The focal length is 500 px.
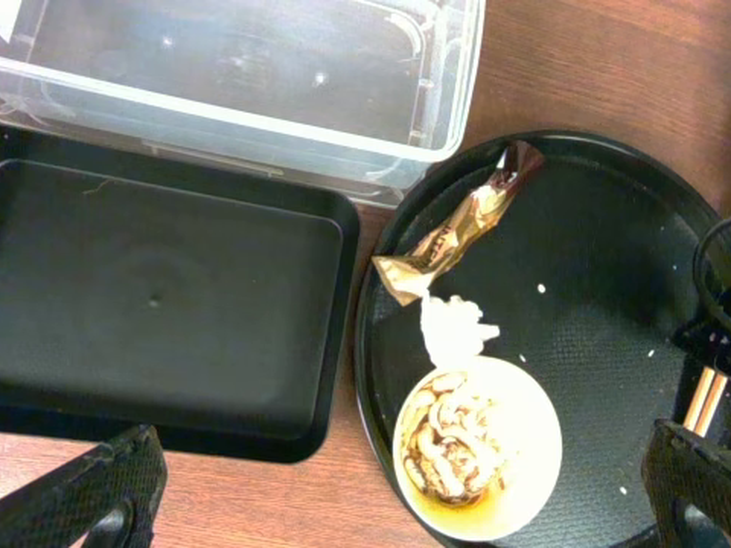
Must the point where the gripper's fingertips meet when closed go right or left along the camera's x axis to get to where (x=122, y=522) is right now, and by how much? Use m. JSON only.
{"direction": "left", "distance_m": 0.048}

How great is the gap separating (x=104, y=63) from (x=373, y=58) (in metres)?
0.21

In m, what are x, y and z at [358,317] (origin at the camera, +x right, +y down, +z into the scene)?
(-0.004, 0.032, 0.365)

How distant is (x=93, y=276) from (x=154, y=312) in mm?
49

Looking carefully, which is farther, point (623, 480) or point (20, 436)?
point (623, 480)

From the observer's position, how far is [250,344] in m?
0.37

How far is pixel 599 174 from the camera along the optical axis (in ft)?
1.39

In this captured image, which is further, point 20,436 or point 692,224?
point 692,224

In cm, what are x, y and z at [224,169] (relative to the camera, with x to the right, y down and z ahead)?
(-10.3, -7.7, 37.4)

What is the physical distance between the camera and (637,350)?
1.320 ft

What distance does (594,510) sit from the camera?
1.237ft

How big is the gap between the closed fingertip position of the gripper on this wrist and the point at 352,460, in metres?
0.29

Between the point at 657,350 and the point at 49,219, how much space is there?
48.6 centimetres

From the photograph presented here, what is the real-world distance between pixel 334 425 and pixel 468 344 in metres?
0.12

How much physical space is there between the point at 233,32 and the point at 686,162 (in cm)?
42.3

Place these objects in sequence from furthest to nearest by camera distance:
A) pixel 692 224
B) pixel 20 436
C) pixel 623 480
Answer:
pixel 692 224
pixel 623 480
pixel 20 436

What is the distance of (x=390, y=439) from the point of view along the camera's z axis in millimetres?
365

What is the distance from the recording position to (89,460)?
8.0 centimetres

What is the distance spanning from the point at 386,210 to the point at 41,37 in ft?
0.94

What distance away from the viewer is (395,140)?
40.7 cm

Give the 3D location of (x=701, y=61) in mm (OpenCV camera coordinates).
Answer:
(339, -215, 468)

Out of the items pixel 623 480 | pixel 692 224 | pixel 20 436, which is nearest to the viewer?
pixel 20 436

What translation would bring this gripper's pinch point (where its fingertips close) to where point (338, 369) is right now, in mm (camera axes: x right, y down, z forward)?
(-26, 36, 272)

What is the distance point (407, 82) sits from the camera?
1.366 ft

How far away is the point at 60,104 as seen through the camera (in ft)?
1.08

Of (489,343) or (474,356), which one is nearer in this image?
(474,356)

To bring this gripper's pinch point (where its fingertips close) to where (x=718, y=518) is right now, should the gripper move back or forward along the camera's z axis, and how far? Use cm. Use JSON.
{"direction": "back", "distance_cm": 2.5}
